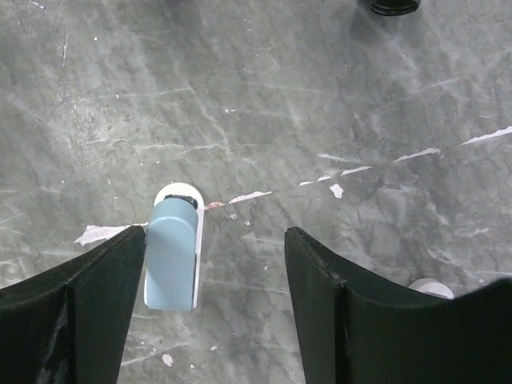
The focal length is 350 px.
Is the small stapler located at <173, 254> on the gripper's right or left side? left
